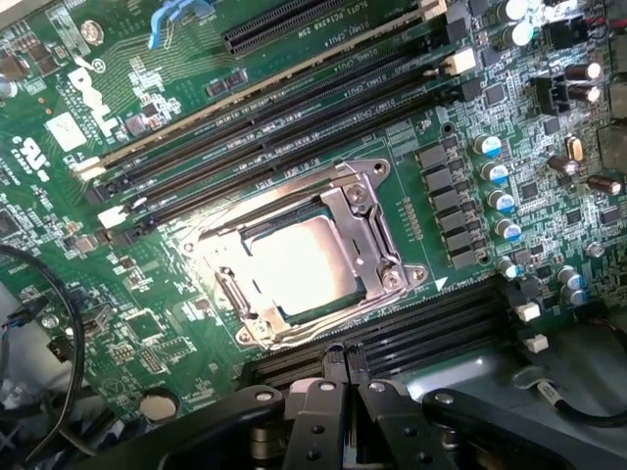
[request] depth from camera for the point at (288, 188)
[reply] 16.8 centimetres
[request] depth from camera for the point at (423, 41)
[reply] 14.1 centimetres
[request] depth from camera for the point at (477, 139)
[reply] 16.0 centimetres
